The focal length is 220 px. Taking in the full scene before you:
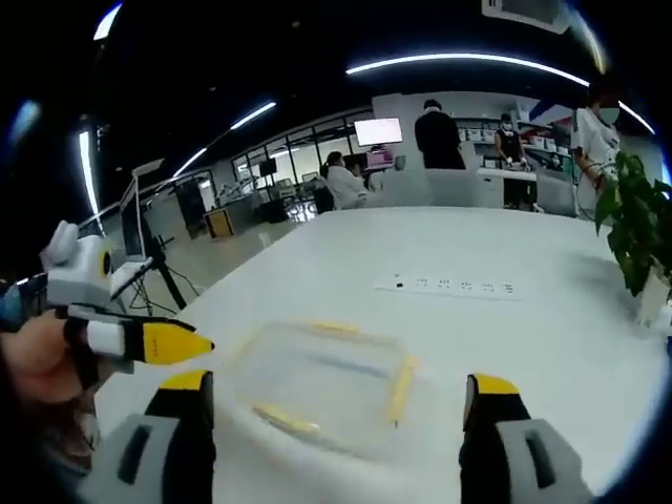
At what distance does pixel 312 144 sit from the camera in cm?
475.2

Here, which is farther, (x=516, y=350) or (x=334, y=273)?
(x=334, y=273)

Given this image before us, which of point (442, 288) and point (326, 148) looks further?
point (326, 148)

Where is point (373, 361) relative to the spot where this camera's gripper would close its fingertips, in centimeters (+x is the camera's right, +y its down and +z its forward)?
(3.5, 6.3, 13.3)

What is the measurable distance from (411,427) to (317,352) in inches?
6.52

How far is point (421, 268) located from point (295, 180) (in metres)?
5.412

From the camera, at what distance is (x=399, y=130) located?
2455 millimetres

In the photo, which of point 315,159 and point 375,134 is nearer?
point 375,134

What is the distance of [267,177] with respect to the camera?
4.678 meters

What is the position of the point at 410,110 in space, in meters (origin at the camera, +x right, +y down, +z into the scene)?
(1.531, -3.301, 3.572)

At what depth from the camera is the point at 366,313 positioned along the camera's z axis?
0.348 m

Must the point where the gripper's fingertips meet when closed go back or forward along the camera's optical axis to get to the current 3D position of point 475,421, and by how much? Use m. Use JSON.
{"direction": "back", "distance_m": 0.070}

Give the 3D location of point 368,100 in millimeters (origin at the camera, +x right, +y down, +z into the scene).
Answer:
(699, -3768, 3860)

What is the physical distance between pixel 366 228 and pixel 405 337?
49.1 cm

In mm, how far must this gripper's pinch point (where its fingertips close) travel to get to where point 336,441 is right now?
129

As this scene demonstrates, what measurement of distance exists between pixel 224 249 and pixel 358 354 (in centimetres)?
413.0

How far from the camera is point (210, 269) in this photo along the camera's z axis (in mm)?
2979

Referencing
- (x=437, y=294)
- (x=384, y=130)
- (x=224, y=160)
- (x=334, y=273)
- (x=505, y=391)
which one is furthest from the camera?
(x=224, y=160)

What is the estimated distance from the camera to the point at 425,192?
858 millimetres

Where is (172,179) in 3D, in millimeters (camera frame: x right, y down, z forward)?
(-4596, -2509, 4555)

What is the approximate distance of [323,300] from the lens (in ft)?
1.327

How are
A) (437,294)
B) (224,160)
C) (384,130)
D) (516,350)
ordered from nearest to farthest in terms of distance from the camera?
(516,350) < (437,294) < (384,130) < (224,160)

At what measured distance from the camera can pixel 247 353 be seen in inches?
12.32

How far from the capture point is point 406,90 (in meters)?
3.370

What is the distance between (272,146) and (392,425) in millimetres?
6105

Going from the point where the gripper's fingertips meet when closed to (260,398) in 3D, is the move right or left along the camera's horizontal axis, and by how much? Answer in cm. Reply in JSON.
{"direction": "left", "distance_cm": 10.8}

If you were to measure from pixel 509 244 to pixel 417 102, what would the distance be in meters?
4.682
